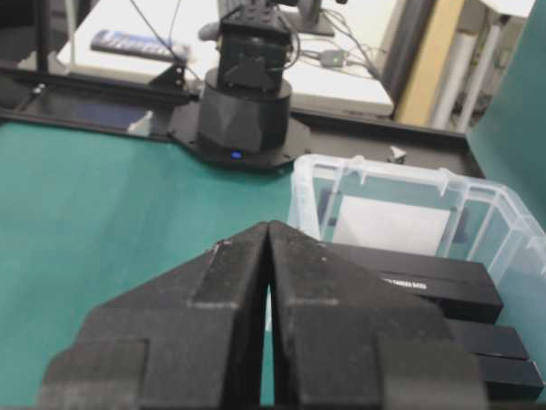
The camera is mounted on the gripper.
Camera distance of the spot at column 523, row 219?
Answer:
The camera depth at the spot at column 523, row 219 is 45.7 cm.
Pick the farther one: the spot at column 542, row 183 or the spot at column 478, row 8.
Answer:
Looking at the spot at column 542, row 183 and the spot at column 478, row 8, the one further back is the spot at column 478, row 8.
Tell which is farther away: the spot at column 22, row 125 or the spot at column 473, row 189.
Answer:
Looking at the spot at column 22, row 125 and the spot at column 473, row 189, the one further back is the spot at column 22, row 125.
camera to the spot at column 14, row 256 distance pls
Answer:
In camera coordinates, the spot at column 14, row 256 has a depth of 55.8 cm.
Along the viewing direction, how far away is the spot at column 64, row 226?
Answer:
In this image, the depth of the spot at column 64, row 226 is roughly 61.0 cm.
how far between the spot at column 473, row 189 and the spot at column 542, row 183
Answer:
A string stretched from the spot at column 473, row 189 to the spot at column 542, row 183 would measure 26.1 cm.
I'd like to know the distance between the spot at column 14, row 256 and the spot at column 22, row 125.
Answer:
The Euclidean distance from the spot at column 14, row 256 to the spot at column 22, row 125 measures 28.3 cm.
